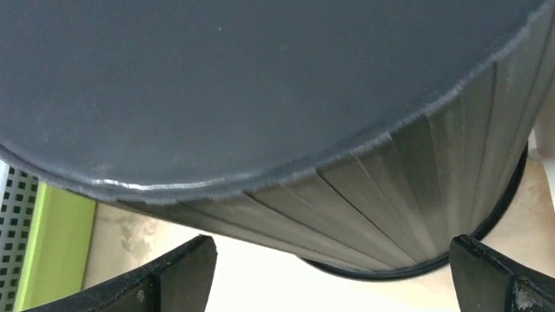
<question>how much further forward from the jaw tips to the white basket at (x=8, y=210)</question>
<answer>4.2 inches</answer>
<question>Do we move right or left to line up with the white basket at (x=8, y=210)?</question>
<answer>left</answer>
